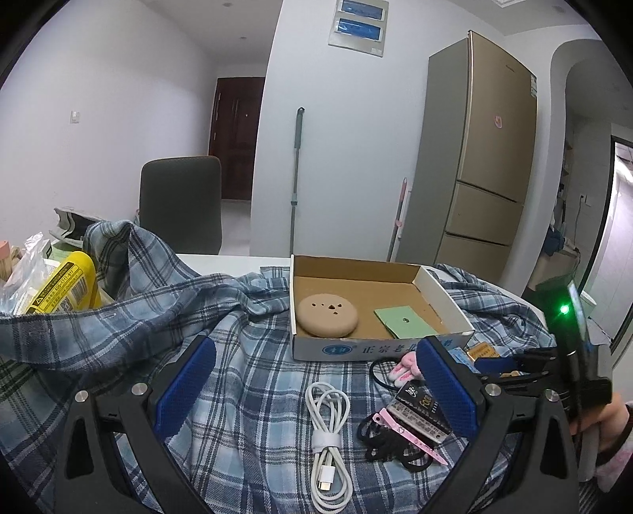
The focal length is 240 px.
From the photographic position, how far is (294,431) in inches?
6.87

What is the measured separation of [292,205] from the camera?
1.384 metres

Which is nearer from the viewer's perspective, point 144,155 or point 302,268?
point 302,268

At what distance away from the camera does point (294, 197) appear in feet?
4.464

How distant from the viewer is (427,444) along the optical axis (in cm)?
16.0

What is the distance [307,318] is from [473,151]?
106.1 centimetres

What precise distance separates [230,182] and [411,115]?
3288 mm

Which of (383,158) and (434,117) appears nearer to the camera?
(434,117)

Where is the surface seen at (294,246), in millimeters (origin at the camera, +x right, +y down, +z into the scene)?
(-138, -127, 1519)

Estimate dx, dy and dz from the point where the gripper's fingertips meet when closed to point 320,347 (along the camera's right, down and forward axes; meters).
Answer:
(0.005, 0.050, 0.114)

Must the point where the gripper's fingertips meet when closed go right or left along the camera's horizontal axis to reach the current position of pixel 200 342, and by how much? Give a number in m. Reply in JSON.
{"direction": "left", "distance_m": 0.050}

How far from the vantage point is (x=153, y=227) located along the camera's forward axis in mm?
855

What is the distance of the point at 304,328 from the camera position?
0.294 m

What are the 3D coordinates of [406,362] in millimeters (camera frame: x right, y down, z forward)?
(98, 104, 237)

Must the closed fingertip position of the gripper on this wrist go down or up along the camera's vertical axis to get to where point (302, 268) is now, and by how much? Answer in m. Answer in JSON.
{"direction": "up", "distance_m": 0.032}

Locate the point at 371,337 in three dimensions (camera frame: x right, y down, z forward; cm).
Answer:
(7.2, 9.2, 30.3)

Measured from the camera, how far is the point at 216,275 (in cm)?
30.3

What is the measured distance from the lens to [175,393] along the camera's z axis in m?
0.065

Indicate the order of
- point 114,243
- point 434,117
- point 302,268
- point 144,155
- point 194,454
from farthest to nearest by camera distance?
point 144,155
point 434,117
point 302,268
point 114,243
point 194,454

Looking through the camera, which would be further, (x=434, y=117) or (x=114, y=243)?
(x=434, y=117)

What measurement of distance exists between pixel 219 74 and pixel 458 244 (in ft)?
13.874

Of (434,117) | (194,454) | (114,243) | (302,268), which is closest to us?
(194,454)

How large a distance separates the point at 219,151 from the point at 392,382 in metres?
4.192

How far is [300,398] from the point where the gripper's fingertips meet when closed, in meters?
0.123

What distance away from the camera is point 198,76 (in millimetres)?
2239

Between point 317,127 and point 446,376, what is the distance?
1.401 metres

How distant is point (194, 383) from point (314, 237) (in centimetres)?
144.0
